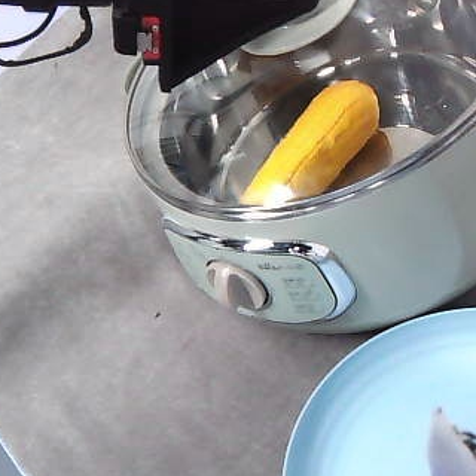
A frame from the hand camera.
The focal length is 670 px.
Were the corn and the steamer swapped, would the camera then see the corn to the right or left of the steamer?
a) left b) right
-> b
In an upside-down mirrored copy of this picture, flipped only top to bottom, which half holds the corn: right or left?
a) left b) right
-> b
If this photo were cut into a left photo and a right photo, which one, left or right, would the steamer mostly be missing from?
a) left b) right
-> a
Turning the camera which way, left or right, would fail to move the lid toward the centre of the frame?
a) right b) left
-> b
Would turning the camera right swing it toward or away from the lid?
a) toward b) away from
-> a
